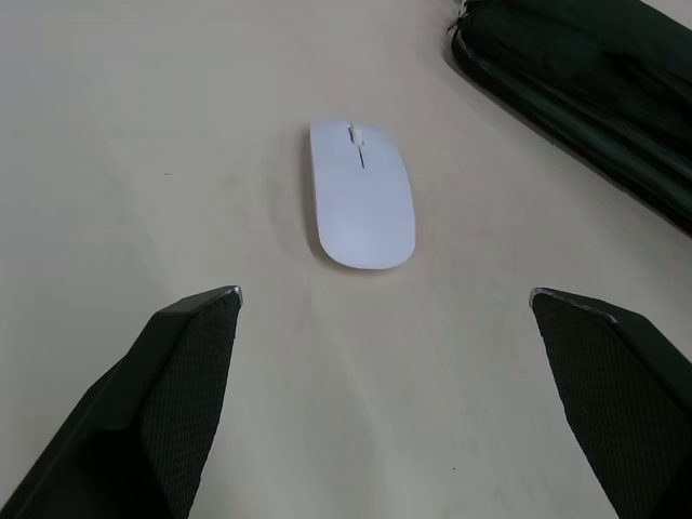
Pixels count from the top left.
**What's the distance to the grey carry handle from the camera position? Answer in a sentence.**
This image doesn't seem to have a grey carry handle in it.

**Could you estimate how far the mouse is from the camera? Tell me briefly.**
Roughly 24 cm.

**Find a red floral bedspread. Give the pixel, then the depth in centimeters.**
I can't spot any red floral bedspread.

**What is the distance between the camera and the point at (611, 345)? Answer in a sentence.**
It's roughly 7 cm from the lens.

